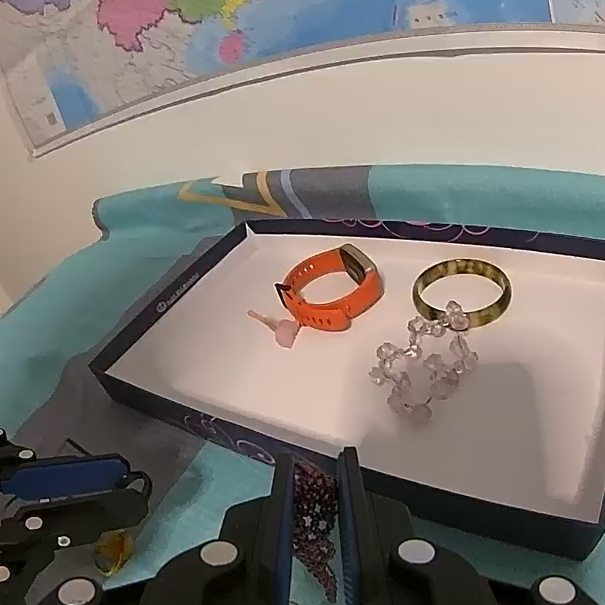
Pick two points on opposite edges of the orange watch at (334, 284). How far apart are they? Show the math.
Physical size ~ 6.2 cm
Edges: (295, 320), (366, 257)
Size in pixels = sqrt((366 - 295)**2 + (320 - 257)**2) = 95 px
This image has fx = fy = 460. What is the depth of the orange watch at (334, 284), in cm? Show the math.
Depth = focal length * physical size / size in pixels = 460 * 6.2 / 95 = 30.0 cm
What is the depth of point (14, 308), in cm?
48.5
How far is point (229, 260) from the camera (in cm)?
37.3
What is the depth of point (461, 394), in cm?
22.0
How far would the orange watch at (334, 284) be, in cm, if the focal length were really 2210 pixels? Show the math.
Depth = focal length * physical size / size in pixels = 2210 * 6.2 / 95 = 144.2 cm
